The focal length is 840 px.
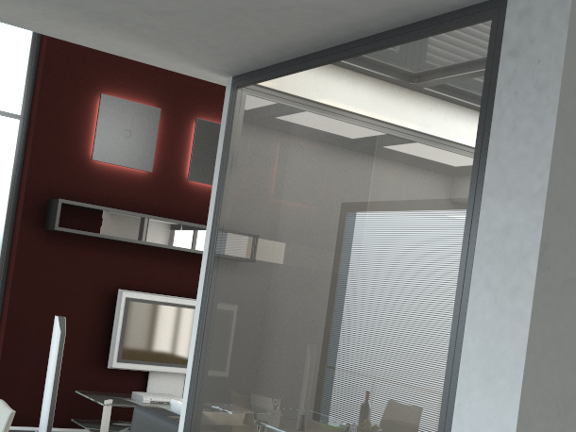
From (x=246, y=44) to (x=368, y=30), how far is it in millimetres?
614

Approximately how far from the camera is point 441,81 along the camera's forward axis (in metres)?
3.06

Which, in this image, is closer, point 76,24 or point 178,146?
point 76,24

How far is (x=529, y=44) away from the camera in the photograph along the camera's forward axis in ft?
9.05

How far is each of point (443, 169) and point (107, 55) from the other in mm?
6172

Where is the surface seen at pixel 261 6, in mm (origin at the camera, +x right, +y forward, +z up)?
(-105, 3234, 793)

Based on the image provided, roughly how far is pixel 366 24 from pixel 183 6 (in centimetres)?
72

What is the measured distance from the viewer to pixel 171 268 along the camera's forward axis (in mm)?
8865

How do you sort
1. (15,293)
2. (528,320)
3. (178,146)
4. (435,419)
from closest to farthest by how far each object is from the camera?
(528,320) → (435,419) → (15,293) → (178,146)

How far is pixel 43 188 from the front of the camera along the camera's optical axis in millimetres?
8071

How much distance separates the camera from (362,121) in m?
3.39

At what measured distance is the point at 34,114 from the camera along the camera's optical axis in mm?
8086

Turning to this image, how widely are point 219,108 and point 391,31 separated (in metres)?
6.02

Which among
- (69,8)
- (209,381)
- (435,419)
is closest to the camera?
(435,419)

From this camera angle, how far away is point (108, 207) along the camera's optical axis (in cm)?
814

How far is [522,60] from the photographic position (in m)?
2.77

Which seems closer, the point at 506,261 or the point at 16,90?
the point at 506,261

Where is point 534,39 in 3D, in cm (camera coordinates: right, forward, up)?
(77, 274, 55)

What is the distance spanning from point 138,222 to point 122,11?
5004 millimetres

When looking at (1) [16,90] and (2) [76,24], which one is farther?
(1) [16,90]

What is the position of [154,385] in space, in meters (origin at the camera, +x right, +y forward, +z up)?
(-1.40, 8.65, -1.78)

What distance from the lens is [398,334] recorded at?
301cm

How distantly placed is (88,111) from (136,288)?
1.87 metres
